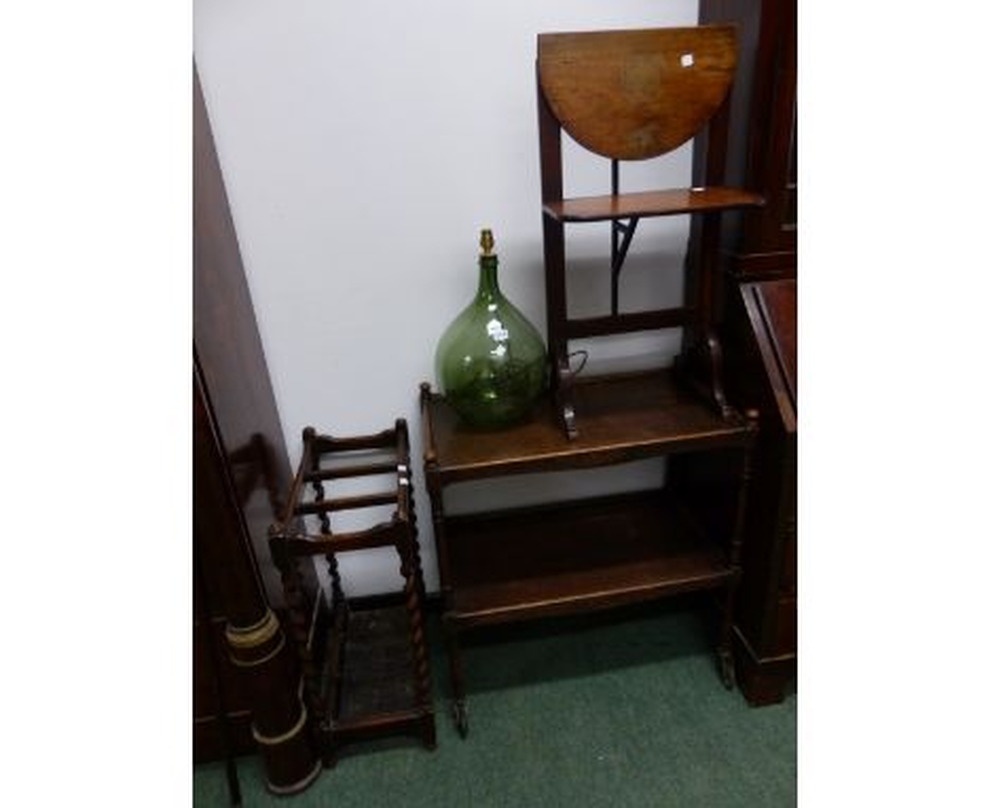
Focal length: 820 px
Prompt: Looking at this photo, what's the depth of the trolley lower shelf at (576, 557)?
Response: approx. 206 cm

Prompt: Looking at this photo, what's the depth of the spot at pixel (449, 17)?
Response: approx. 179 cm

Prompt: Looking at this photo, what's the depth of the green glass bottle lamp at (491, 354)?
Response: approx. 179 cm

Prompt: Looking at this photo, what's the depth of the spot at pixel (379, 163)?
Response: approx. 187 cm

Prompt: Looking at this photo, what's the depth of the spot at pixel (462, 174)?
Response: approx. 191 cm

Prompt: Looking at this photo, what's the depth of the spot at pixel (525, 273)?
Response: approx. 203 cm

